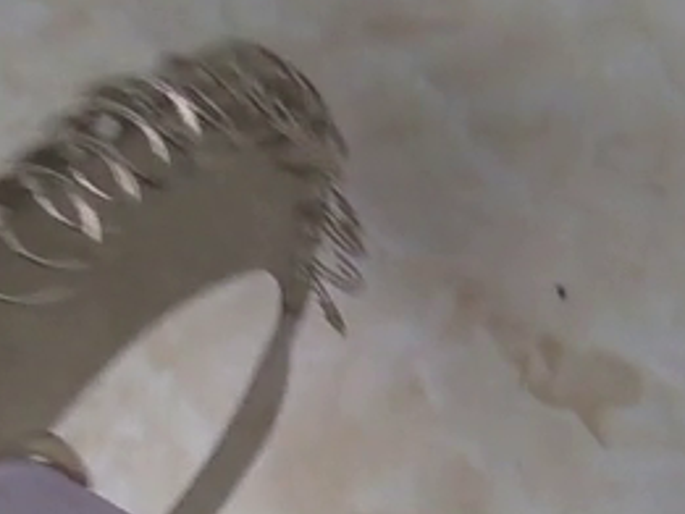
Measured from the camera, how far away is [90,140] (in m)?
0.174

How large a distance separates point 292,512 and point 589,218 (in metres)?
0.144

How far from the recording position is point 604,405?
12.58 inches

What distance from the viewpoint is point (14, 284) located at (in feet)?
0.542

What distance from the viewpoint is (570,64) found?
0.404 m

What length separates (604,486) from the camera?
305 mm

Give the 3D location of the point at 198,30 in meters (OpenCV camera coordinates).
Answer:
(-0.069, -0.109, 0.505)

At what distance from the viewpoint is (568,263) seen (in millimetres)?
354

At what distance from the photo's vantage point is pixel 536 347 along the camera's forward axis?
13.37 inches

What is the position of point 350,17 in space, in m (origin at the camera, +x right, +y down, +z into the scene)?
(0.004, -0.107, 0.468)

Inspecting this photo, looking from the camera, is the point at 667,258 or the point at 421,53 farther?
the point at 421,53

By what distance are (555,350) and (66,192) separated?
206 mm

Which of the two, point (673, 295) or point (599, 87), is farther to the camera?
point (599, 87)

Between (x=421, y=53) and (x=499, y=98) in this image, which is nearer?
(x=499, y=98)

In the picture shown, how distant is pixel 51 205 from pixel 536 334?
0.687 ft

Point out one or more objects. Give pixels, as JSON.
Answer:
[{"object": "keyring", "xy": [22, 352]}]

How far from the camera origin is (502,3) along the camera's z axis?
43.7 centimetres

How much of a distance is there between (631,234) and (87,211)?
226mm
